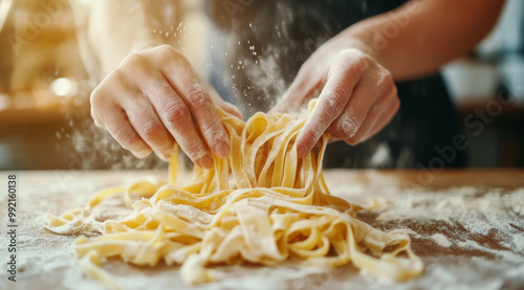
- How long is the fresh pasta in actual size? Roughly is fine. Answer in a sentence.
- The physical length of the fresh pasta comes to roughly 25 centimetres.
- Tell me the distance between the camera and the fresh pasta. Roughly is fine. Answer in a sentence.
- The depth of the fresh pasta is 42 centimetres.
